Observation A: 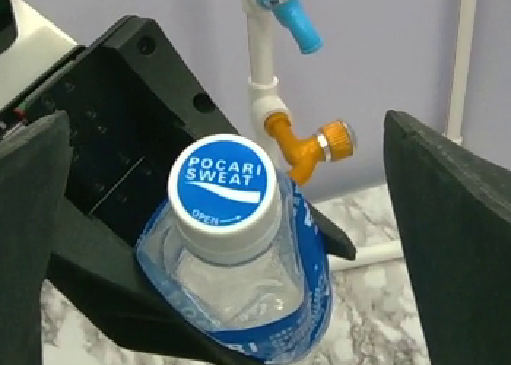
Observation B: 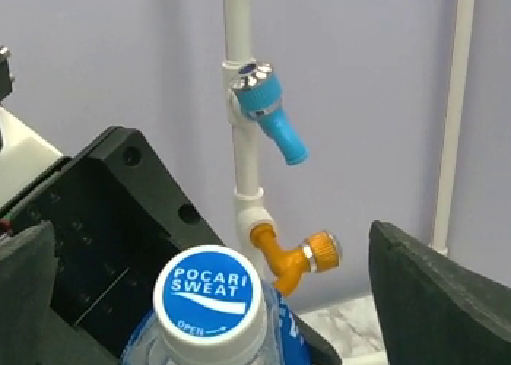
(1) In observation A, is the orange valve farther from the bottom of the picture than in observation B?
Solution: Yes
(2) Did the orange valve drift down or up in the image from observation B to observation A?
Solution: Up
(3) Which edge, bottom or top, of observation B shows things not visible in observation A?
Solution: Top
